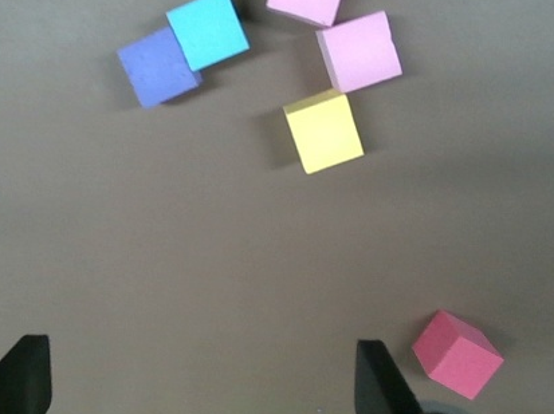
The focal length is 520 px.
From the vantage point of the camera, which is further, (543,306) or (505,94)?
(543,306)

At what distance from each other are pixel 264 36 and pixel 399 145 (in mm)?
188

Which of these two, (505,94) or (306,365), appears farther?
(306,365)

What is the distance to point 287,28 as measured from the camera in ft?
1.755

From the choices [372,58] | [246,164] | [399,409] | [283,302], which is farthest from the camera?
[283,302]

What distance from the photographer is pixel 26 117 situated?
0.549 meters

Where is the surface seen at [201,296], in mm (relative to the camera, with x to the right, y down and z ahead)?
(-90, 106, 624)

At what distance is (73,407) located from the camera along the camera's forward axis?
66.6 centimetres

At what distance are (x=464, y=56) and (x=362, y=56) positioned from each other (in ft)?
0.432

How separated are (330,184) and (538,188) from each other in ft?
0.757

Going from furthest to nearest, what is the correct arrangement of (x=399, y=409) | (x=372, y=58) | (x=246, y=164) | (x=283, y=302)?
(x=283, y=302) > (x=246, y=164) > (x=372, y=58) > (x=399, y=409)

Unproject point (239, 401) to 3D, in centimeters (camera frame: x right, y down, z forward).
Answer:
(-4.9, 24.4, 67.1)

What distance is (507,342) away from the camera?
0.659 meters

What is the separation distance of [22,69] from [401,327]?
52.8 centimetres

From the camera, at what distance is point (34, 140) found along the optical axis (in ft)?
1.828

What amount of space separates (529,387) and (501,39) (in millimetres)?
425

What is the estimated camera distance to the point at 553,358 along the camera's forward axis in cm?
66.8

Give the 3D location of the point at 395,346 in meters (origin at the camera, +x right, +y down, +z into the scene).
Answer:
(0.142, 0.168, 0.655)

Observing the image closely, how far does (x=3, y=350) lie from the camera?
637 millimetres

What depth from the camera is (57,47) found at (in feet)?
1.730

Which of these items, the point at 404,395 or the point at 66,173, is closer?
the point at 404,395

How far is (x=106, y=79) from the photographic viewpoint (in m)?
0.541

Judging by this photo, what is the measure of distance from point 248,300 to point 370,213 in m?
0.176
